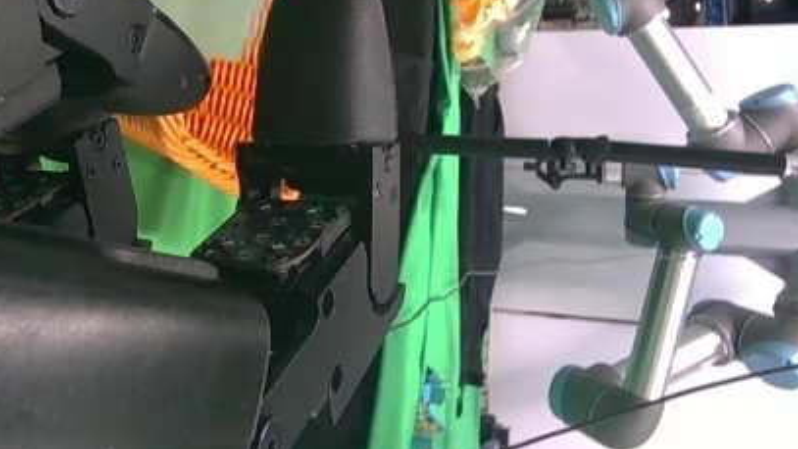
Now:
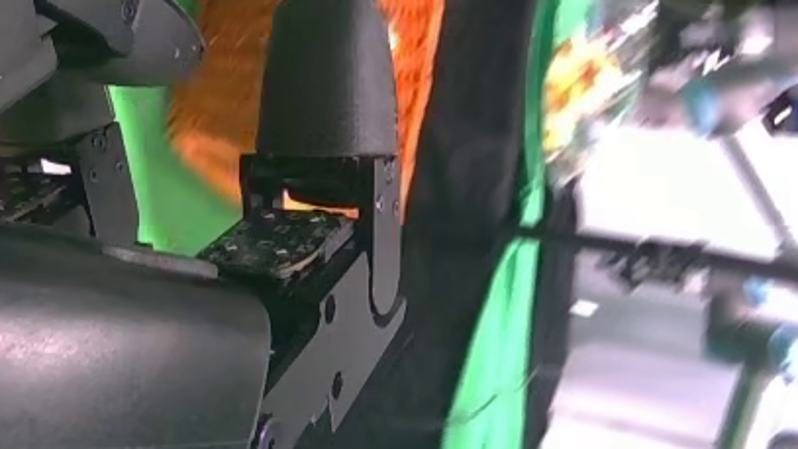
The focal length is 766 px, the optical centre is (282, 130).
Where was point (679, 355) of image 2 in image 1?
[603, 243]
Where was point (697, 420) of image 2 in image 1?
[622, 301]
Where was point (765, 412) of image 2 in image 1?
[682, 286]
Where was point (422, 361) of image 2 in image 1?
hidden
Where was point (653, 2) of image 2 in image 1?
out of view
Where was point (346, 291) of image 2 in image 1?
moved
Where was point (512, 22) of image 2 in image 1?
out of view
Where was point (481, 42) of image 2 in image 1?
out of view
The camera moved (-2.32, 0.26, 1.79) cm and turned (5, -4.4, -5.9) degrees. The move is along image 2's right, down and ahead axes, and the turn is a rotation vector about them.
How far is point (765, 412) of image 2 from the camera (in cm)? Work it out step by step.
Match in image 1: (682, 286)
Lens distortion: too large to triangulate
Depth by eye ≈ 124.4 cm
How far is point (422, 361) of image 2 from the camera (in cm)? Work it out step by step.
Match in image 1: hidden, so can't triangulate
Depth by eye ≈ 88.4 cm
